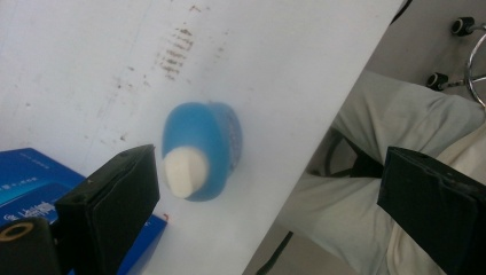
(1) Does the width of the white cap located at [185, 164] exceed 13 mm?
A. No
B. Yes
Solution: B
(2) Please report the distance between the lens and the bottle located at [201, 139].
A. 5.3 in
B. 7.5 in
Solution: B
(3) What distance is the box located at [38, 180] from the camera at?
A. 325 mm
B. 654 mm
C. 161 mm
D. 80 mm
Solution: A
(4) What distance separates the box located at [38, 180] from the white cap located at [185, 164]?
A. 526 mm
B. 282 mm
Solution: B
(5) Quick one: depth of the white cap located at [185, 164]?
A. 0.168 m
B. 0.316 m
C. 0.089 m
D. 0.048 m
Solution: A
